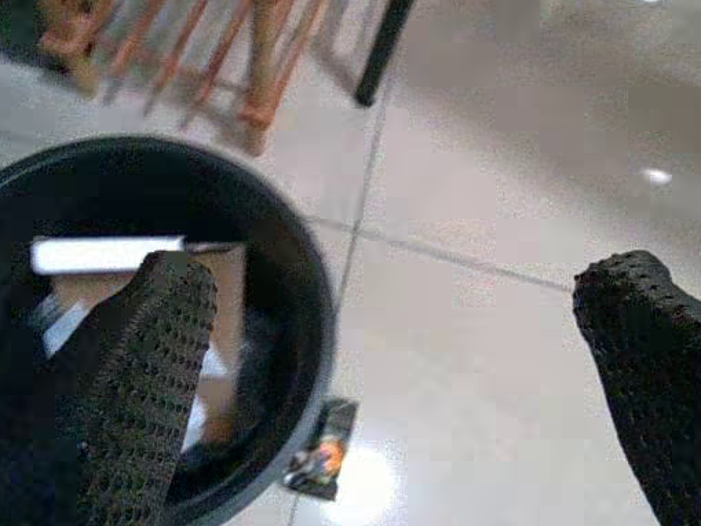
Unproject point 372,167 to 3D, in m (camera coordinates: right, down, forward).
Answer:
(0.028, -0.120, 0.692)

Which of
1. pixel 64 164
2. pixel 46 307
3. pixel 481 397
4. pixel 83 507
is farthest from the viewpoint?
pixel 481 397

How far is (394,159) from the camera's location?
0.702 metres

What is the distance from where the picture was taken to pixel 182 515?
336 mm

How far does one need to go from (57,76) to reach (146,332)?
671 mm

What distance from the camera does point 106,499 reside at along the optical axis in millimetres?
65

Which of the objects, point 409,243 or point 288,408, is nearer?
point 288,408

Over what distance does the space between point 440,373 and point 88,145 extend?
427 millimetres

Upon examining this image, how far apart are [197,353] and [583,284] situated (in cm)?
6.9

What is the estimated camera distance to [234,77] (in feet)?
2.211

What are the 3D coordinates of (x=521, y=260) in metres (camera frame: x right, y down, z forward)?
(0.213, -0.003, 0.691)

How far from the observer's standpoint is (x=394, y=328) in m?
0.635

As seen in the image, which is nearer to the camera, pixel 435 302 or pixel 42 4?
pixel 42 4

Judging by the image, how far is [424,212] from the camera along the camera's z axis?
68.8 centimetres

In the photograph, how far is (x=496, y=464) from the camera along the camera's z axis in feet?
1.986

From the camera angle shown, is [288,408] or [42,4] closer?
[288,408]

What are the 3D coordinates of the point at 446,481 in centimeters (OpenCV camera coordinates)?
(10.1, 22.8, 59.2)

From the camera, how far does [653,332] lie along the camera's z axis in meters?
0.077

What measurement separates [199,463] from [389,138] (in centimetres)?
43.7

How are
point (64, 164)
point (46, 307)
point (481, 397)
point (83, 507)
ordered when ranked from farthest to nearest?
point (481, 397) > point (46, 307) > point (64, 164) > point (83, 507)

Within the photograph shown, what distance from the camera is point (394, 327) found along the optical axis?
0.636 metres

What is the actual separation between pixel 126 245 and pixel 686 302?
384 mm
